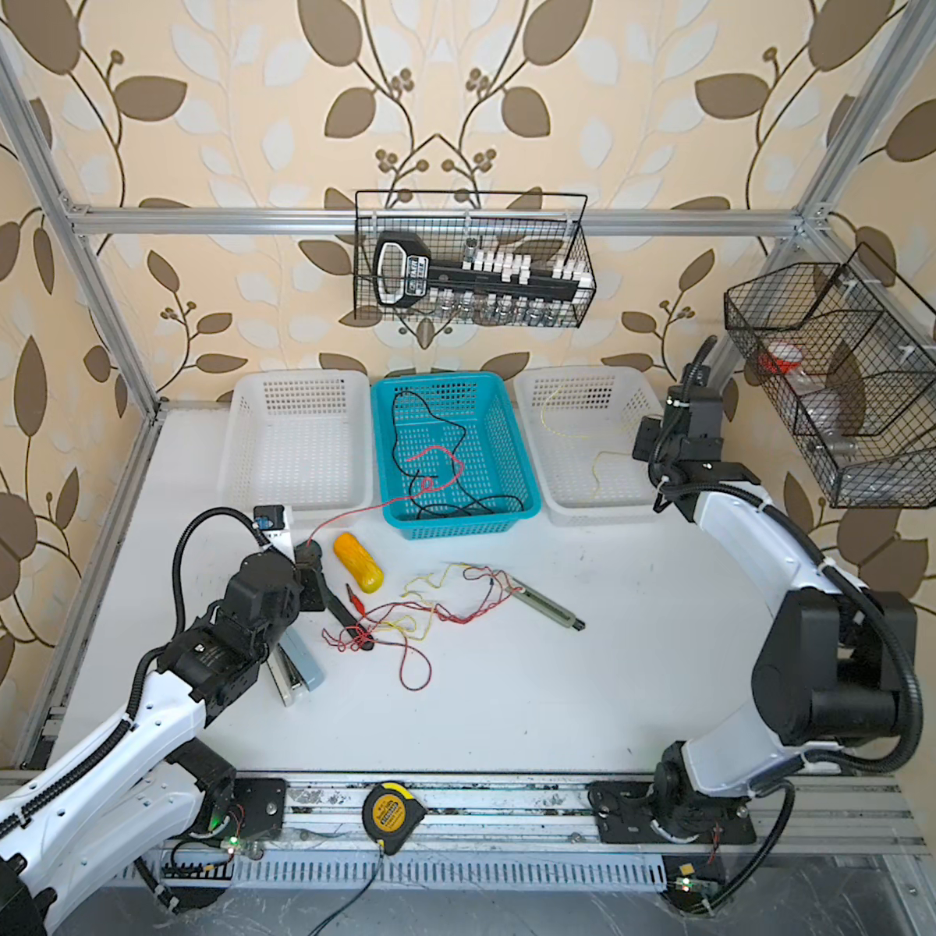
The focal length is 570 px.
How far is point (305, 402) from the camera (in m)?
1.169
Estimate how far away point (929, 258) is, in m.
0.734
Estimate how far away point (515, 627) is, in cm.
91.6
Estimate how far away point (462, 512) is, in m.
1.052
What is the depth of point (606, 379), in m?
1.157
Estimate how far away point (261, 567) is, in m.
0.608
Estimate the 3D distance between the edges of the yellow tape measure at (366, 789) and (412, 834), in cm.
7.5
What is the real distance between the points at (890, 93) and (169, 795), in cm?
125.2
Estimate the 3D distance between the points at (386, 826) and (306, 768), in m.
0.136
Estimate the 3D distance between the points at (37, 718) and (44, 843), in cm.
54.2
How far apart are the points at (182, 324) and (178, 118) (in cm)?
37.5
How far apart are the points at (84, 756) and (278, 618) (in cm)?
21.3
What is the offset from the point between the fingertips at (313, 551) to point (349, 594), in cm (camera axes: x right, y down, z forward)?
4.3, 9.3, 13.5
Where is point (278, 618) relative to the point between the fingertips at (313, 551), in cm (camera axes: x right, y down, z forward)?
-1.3, 4.4, -18.9
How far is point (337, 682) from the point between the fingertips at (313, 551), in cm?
21.3
